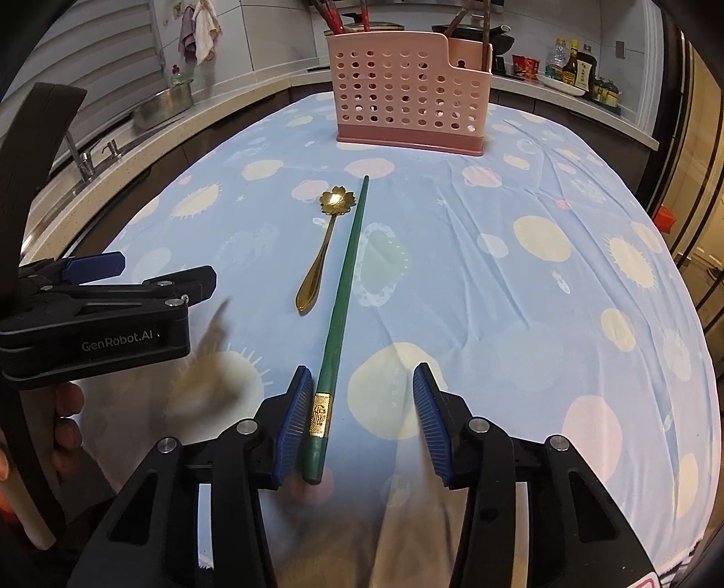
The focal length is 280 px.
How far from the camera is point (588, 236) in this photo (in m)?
0.182

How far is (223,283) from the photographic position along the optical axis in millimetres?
172

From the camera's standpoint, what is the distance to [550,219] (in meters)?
0.195

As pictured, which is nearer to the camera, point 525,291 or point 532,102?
point 525,291

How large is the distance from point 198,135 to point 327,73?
1.570 ft

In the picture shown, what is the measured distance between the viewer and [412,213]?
0.665 ft

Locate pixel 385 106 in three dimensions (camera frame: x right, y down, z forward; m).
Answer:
(0.024, -0.225, 0.261)

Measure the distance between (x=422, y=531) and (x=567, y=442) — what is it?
2.57 inches

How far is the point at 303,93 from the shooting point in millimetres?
739

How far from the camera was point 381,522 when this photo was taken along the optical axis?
0.086 metres

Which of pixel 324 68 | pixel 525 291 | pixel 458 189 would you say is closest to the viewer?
pixel 525 291

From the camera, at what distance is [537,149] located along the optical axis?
0.301 meters

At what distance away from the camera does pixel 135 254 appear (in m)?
0.212

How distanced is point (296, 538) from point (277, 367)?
0.084 meters

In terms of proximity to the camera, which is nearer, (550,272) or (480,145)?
(550,272)

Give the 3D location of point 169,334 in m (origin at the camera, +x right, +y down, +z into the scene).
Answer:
(-0.067, 0.011, 0.080)

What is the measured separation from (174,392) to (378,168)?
25.5 cm

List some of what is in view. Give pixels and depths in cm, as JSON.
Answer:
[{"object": "green chopstick", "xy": [344, 294], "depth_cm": 15.6}, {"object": "pink perforated utensil holder", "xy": [407, 109], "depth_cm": 25.9}, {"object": "gold spoon", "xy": [322, 244], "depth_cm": 18.7}]
